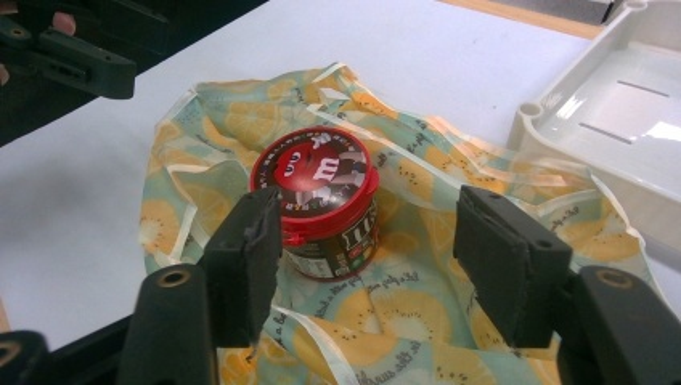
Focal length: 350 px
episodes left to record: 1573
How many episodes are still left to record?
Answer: There are 1573 episodes left to record.
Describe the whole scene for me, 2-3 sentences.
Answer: A small red and brown M&M's container sits on a crumpled, fruit-patterned sheet on a white table. Black gripper fingers reach in from the bottom edge, and another dark device is at the top left. Part of a white plastic tray is visible on the right.
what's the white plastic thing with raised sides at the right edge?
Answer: A tray or shallow bin
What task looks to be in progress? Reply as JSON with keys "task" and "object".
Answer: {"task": "possibly wrapping or unwrapping, or picking up, a container on a patterned sheet", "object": "M&M's container"}
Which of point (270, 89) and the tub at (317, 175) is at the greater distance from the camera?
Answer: Of point (270, 89) and the tub at (317, 175), the more distant from the viewpoint is point (270, 89).
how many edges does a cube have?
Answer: 12 edges
